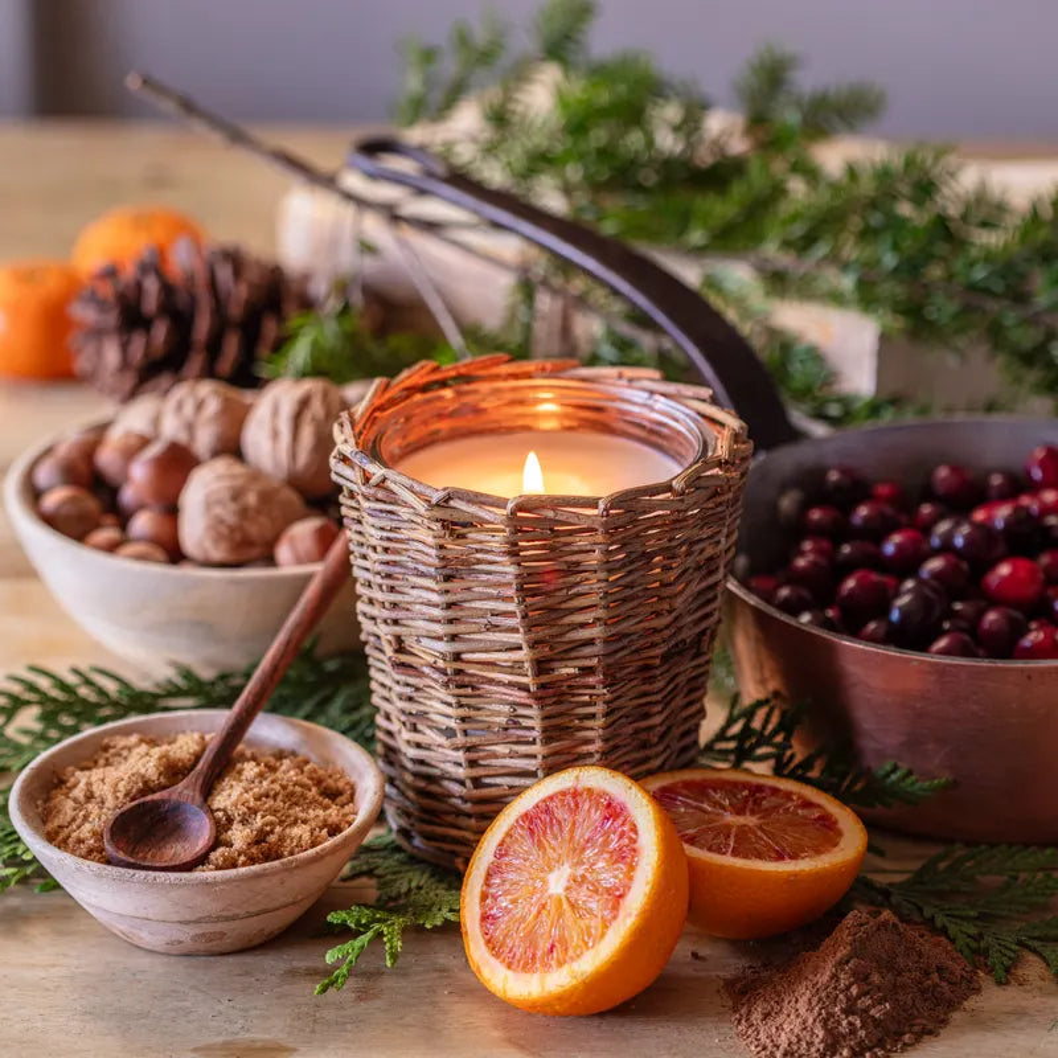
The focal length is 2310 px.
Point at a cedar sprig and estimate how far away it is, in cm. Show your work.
Pixel: (811, 767)
Endpoints: (721, 725), (930, 796)
Apparent size = sqrt((930 - 721)^2 + (796 - 725)^2) = 221 px
Real size: about 7.0 cm
Depth = focal length * real size / apparent size = 2310 * 7.0 / 221 = 73.2 cm
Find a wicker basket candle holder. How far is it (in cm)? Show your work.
Pixel: (534, 578)
Endpoints: (455, 864), (586, 368)
Apparent size = sqrt((586 - 455)^2 + (864 - 368)^2) = 513 px
Real size: about 15.1 cm
Depth = focal length * real size / apparent size = 2310 * 15.1 / 513 = 68.0 cm
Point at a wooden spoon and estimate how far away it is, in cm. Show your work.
Pixel: (185, 803)
Endpoints: (138, 866), (347, 546)
Apparent size = sqrt((347 - 138)^2 + (866 - 546)^2) = 382 px
Real size: about 11.1 cm
Depth = focal length * real size / apparent size = 2310 * 11.1 / 382 = 67.1 cm
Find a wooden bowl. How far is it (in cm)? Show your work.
Pixel: (201, 892)
Endpoints: (42, 862), (368, 831)
Apparent size = sqrt((368 - 42)^2 + (862 - 831)^2) = 327 px
Real size: about 9.3 cm
Depth = focal length * real size / apparent size = 2310 * 9.3 / 327 = 65.7 cm
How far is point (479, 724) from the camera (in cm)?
67.8
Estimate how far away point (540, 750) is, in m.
0.676
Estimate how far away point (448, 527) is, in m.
0.645
